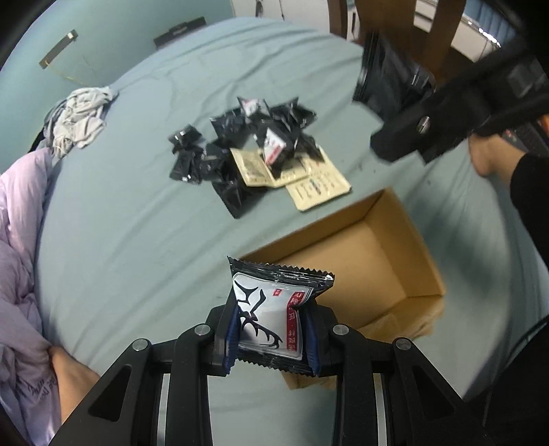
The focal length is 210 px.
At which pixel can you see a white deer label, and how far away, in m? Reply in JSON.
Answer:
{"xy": [274, 316], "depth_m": 0.095}

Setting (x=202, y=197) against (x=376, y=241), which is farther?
(x=202, y=197)

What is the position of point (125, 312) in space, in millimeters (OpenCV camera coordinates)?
(-235, 127, 266)

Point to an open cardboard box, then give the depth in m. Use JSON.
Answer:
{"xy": [388, 254], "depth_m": 0.244}

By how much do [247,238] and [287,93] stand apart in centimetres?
30.9

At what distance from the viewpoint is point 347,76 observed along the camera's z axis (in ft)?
1.216

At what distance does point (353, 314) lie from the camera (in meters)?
0.236

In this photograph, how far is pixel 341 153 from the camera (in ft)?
1.002

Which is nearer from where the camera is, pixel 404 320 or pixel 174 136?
pixel 404 320

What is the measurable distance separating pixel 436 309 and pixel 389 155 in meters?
0.160

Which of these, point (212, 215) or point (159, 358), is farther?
point (212, 215)

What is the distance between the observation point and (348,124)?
32.3 cm

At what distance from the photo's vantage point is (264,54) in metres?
0.428

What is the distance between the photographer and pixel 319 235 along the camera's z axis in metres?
0.252

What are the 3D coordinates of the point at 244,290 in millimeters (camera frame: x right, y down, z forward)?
(-13, 27, 99)

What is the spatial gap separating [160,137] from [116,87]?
0.566 m

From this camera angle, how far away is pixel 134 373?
50mm

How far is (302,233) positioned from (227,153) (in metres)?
0.173

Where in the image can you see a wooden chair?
[395,20]

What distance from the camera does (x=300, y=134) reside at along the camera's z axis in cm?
28.6
